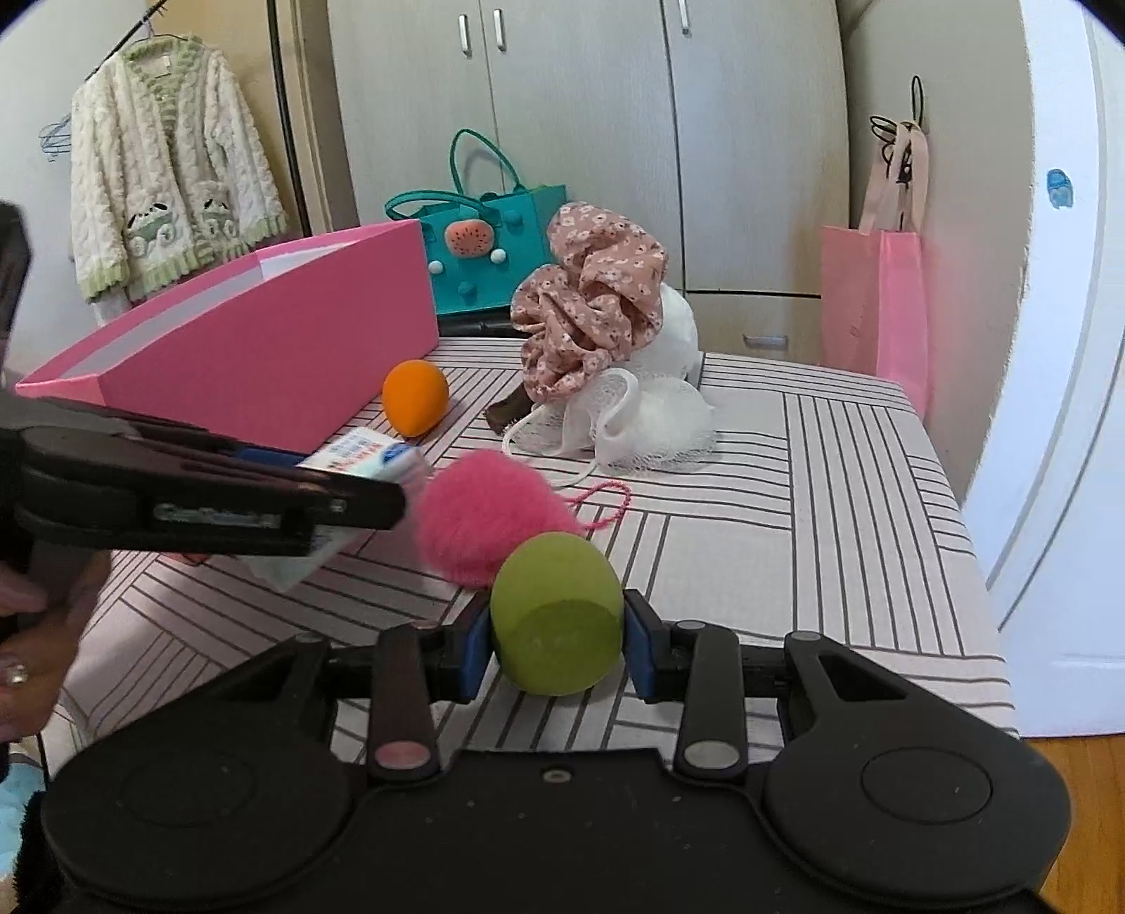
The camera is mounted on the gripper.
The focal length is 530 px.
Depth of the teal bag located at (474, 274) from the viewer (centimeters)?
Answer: I'd estimate 87 centimeters.
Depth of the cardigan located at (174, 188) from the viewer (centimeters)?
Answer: I'd estimate 79 centimeters.
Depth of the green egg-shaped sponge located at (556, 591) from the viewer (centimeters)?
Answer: I'd estimate 12 centimeters.
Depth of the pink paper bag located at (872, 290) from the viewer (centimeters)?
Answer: I'd estimate 55 centimeters.
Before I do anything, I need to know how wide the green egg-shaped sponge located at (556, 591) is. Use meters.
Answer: I'd put it at 0.03 meters.
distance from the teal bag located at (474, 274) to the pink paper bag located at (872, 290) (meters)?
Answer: I'd say 0.65 meters.
